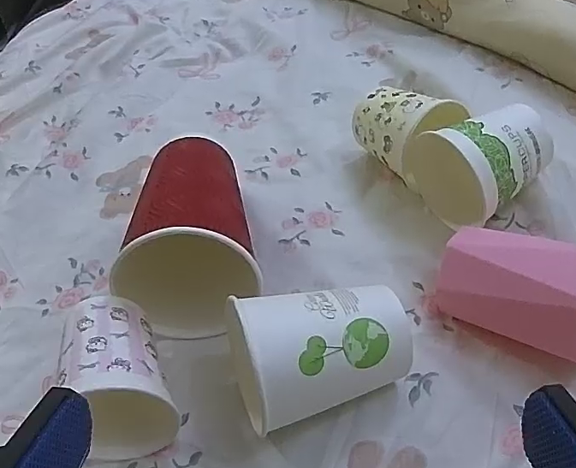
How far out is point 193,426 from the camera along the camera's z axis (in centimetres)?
27.7

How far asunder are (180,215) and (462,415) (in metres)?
0.184

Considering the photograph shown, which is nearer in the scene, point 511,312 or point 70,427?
point 70,427

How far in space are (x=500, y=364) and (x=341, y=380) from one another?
98mm

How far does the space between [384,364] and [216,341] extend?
0.111 metres

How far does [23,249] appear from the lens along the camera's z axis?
0.382m

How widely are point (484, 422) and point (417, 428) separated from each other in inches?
1.43

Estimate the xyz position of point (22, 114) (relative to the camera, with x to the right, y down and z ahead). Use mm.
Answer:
(-286, -129, 506)

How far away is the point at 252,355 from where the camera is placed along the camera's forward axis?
22.4 centimetres

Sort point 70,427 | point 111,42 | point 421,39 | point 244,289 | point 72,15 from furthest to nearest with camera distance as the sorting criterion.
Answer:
1. point 72,15
2. point 111,42
3. point 421,39
4. point 244,289
5. point 70,427

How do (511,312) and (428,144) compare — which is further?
(428,144)

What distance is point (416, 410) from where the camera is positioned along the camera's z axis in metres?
0.261

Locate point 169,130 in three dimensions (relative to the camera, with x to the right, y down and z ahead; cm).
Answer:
(-10.8, -9.4, 46.3)

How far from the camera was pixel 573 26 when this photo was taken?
378 mm

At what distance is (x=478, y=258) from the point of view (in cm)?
26.8

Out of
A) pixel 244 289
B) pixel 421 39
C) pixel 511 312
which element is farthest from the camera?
pixel 421 39

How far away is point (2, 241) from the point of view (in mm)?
386

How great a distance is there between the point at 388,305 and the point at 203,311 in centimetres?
11.1

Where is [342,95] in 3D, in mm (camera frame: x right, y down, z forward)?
(50, -127, 469)

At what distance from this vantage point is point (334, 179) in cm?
39.5

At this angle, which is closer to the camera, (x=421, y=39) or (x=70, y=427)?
(x=70, y=427)

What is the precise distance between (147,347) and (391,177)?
222 millimetres

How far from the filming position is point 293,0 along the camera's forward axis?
0.607m
